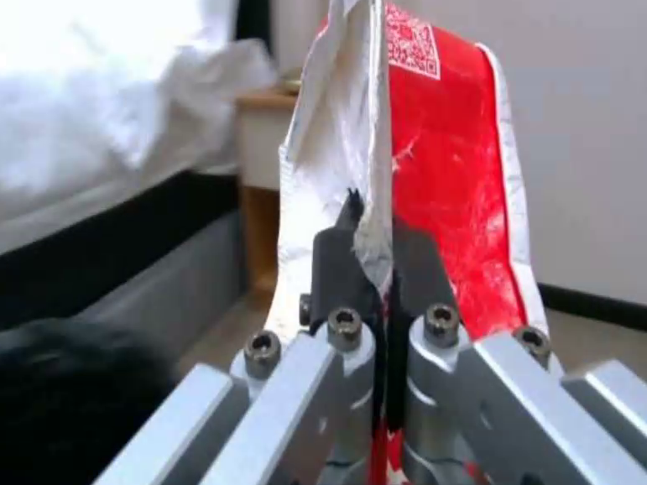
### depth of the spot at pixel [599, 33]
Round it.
Roughly 86cm.

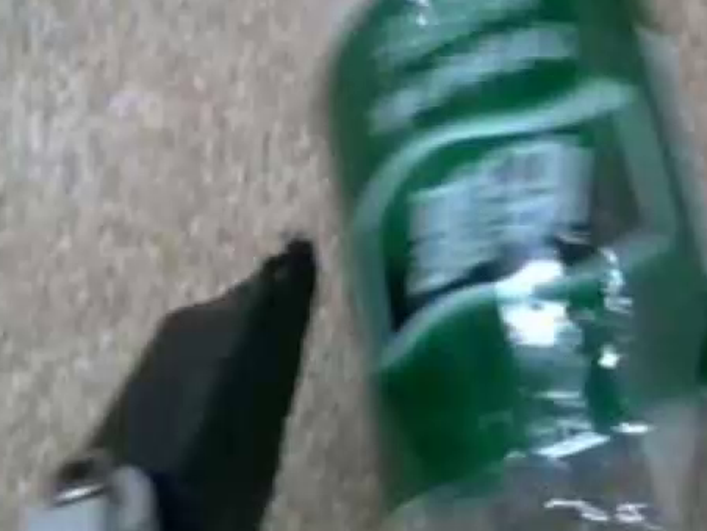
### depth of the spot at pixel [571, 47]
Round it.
Roughly 12cm.

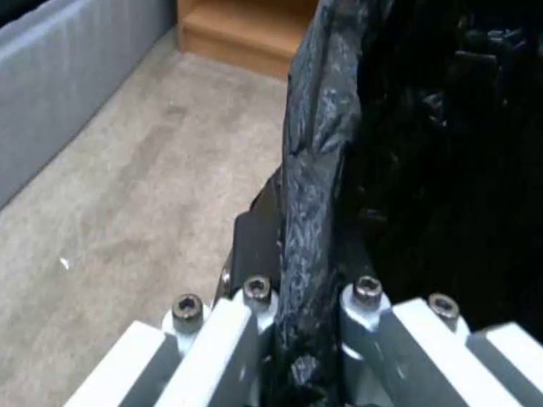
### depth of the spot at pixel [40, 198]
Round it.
Roughly 58cm.

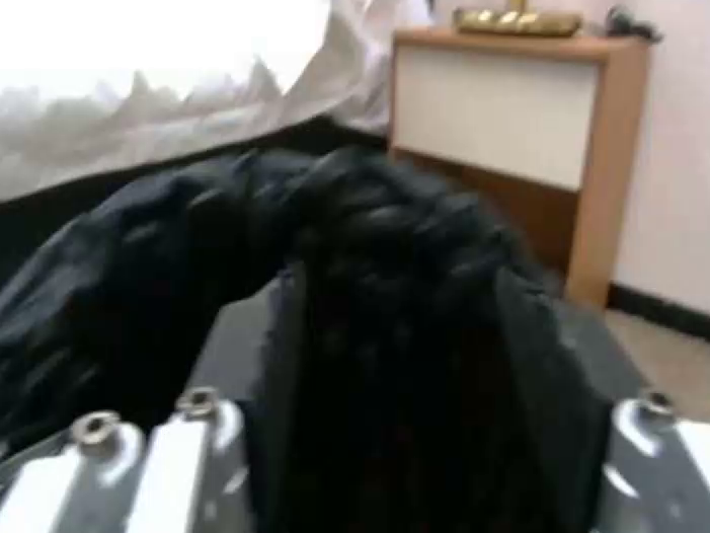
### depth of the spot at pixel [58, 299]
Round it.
Roughly 11cm.

